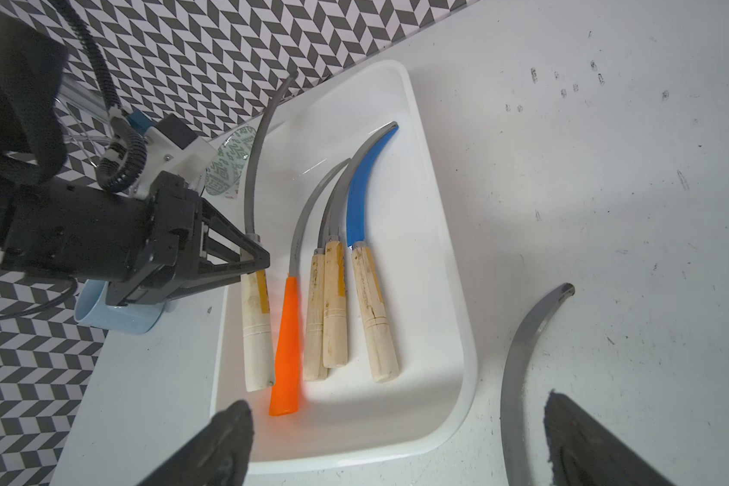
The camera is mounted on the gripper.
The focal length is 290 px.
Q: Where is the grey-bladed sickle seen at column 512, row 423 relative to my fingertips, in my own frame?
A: 0.094 m to the right / 0.108 m down / 0.069 m forward
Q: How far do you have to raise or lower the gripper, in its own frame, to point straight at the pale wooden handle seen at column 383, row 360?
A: 0.108 m down
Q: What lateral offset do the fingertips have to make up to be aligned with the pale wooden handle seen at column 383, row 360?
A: 0.004 m to the right
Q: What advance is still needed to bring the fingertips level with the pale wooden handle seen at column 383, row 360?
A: around 0.121 m
